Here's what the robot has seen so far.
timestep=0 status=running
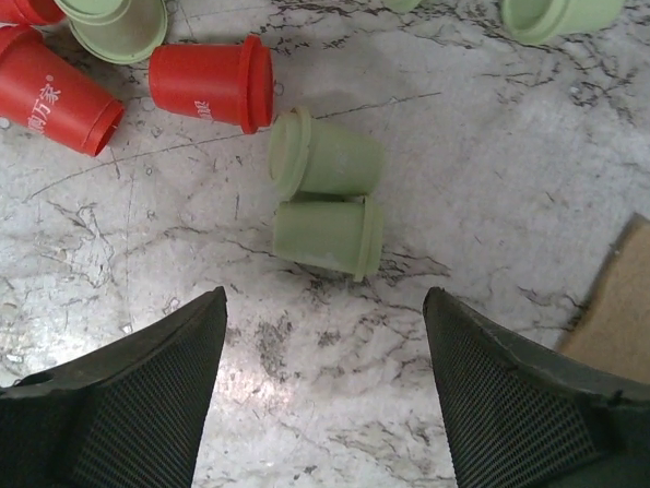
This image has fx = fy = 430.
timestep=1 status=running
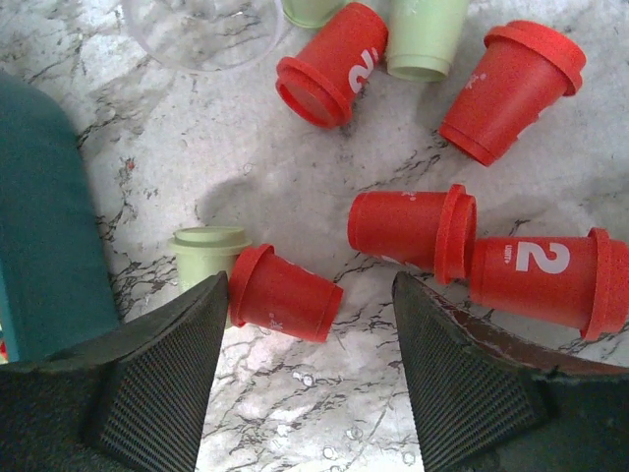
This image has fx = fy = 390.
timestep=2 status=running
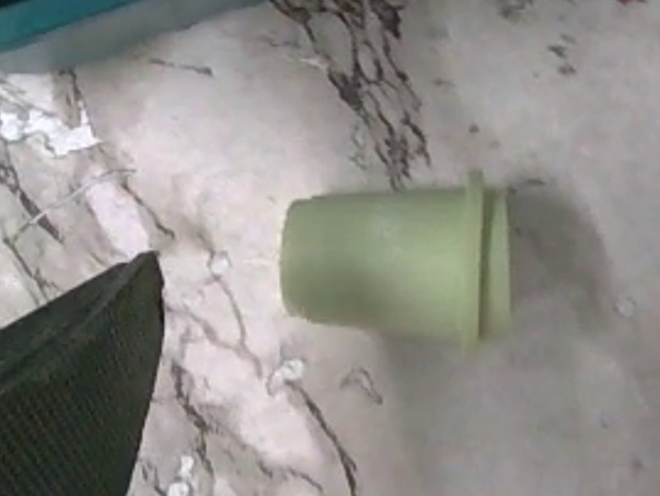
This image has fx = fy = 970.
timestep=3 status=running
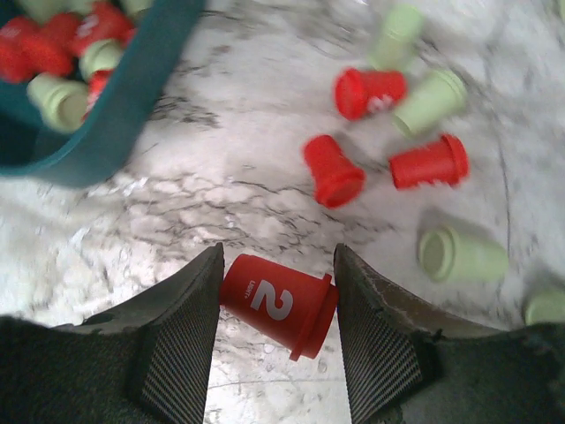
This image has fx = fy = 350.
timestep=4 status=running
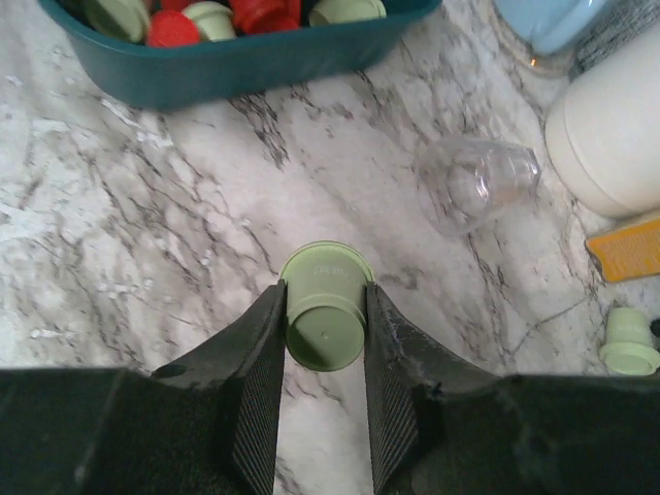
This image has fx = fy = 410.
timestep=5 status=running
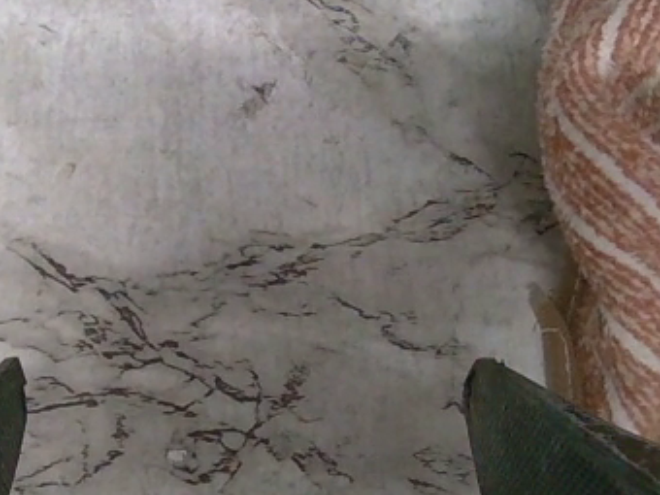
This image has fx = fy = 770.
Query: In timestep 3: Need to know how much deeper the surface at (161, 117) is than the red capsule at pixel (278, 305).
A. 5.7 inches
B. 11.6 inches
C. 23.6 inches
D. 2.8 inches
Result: A
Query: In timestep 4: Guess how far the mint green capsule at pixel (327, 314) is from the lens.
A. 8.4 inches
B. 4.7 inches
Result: B
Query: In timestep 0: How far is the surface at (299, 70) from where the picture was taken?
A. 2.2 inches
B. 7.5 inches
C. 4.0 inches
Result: B
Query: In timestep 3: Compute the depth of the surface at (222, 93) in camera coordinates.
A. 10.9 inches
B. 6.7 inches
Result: A
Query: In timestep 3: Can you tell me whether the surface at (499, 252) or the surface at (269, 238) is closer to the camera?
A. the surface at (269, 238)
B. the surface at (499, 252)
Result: B
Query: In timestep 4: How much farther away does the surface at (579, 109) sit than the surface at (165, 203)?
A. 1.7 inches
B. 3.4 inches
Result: B
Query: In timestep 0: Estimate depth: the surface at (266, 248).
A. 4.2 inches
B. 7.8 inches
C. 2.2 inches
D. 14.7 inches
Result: B
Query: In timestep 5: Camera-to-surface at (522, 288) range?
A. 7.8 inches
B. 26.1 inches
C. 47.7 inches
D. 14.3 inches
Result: A
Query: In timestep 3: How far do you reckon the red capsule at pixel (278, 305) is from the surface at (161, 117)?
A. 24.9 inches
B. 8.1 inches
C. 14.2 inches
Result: B
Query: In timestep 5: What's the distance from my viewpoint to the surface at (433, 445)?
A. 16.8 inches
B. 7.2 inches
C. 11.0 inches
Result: B
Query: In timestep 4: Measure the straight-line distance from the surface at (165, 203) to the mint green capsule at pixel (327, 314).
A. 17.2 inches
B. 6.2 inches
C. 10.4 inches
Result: B
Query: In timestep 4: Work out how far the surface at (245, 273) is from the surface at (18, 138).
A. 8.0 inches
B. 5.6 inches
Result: B
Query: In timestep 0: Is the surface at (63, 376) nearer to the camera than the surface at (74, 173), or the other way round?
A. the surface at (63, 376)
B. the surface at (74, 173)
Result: A
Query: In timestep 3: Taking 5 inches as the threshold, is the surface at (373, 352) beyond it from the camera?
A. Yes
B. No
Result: B
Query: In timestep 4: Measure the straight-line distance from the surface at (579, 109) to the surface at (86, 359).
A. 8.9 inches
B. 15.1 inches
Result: B
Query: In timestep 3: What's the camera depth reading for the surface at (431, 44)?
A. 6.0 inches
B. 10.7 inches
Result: B
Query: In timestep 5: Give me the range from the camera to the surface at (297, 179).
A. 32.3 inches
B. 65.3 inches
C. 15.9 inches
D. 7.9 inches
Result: D
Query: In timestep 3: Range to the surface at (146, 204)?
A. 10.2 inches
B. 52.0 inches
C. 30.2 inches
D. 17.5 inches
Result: A
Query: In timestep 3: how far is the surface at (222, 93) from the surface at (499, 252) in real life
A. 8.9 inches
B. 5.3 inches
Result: A
